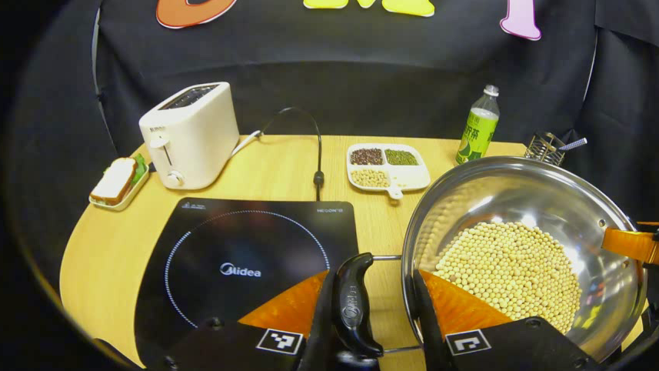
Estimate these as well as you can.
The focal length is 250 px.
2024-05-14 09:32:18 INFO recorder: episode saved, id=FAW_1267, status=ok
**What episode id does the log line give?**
The log line gives the episode id FAW_1267.

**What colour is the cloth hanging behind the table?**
Black

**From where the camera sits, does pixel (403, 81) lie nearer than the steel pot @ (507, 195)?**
No

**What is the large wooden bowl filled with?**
It's metal, filled with pale yellow beans.

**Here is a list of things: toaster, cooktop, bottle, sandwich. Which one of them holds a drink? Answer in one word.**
Bottle

